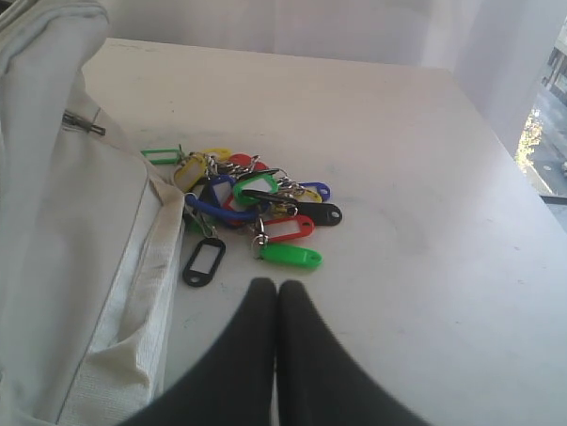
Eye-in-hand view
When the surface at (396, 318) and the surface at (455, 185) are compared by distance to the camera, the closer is the surface at (396, 318).
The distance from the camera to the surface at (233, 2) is 69.8 cm.
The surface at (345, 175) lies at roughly 45.4 cm from the camera.
